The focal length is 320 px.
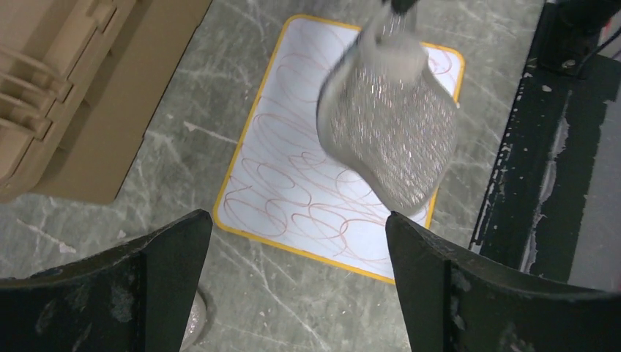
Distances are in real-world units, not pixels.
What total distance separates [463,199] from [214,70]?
0.408 metres

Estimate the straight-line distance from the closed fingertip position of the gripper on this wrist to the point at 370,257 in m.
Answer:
0.281

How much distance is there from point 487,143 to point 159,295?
17.92 inches

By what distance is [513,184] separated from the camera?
419 mm

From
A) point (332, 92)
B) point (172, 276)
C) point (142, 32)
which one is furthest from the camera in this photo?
point (142, 32)

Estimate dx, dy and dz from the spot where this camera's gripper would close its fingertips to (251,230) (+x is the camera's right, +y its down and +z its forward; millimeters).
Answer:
(-71, 52, 271)

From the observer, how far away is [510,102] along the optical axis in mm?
448

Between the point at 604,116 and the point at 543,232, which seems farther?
the point at 604,116

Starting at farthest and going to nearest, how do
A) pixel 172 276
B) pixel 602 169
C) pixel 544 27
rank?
pixel 544 27 → pixel 602 169 → pixel 172 276

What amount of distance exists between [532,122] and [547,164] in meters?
0.063

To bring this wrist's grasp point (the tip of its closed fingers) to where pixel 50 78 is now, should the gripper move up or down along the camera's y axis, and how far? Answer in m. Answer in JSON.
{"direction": "up", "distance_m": 0.107}

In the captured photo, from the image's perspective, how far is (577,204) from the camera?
405 millimetres

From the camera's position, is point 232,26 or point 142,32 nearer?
point 142,32

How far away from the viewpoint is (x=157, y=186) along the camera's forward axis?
44.6 cm

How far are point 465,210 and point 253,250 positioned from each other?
0.286m

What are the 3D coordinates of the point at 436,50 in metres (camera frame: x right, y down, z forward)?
(0.190, -0.191, 0.470)

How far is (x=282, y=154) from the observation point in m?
0.444

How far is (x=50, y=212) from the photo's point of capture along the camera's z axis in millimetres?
445

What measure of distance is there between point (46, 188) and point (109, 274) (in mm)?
337

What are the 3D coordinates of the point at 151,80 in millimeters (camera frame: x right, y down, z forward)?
(-218, -134, 432)

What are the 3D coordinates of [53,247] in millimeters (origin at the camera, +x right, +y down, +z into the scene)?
(-355, 96, 433)

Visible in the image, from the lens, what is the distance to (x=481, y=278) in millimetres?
73

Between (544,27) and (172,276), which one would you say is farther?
(544,27)

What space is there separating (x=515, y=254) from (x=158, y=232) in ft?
1.413

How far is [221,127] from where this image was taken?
46.3cm

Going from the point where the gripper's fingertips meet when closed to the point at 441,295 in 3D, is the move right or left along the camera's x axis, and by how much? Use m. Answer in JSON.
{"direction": "right", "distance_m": 0.042}

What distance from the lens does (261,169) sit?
17.35 inches
